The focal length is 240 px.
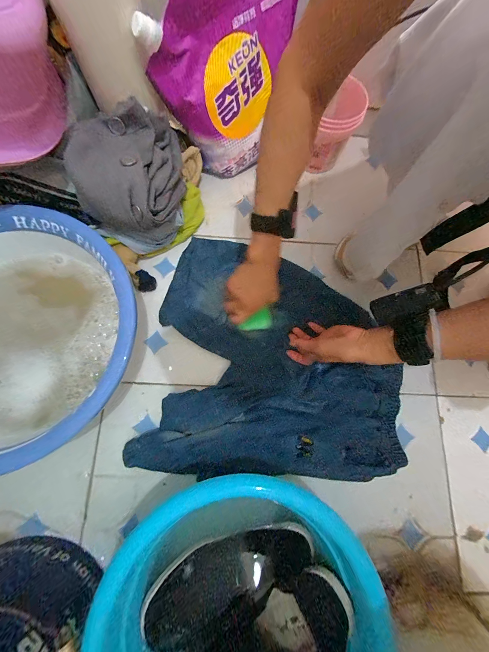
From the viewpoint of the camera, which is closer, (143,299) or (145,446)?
(145,446)

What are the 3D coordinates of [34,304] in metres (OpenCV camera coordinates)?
(-0.348, -0.035, 0.404)

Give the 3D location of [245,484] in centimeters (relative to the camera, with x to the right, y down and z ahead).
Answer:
(0.1, 20.0, 30.8)

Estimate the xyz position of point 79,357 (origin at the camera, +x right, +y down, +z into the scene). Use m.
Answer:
(-0.258, 0.050, 0.381)

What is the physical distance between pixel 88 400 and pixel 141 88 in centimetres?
53.6

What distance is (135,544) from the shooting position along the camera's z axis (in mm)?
293

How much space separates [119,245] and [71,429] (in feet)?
1.029

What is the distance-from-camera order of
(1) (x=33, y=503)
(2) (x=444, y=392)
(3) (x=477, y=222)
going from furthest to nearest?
(2) (x=444, y=392), (1) (x=33, y=503), (3) (x=477, y=222)

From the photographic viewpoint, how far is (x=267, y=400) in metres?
0.429

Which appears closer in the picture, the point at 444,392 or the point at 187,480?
the point at 187,480

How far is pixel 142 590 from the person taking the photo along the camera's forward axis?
1.039 feet

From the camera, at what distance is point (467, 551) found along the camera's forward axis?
400mm

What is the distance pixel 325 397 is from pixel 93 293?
1.439 feet

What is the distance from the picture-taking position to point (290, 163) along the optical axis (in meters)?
0.308

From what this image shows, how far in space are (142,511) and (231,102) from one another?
0.686m

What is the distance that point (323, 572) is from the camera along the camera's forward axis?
31.9 centimetres

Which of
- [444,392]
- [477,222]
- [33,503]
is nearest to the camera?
[477,222]

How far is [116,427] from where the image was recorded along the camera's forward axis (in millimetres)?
415

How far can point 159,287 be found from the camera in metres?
0.473

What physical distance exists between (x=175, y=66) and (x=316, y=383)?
0.539m

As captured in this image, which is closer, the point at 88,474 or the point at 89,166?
the point at 89,166

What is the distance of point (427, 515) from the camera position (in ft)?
1.336

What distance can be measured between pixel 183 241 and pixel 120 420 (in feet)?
1.160
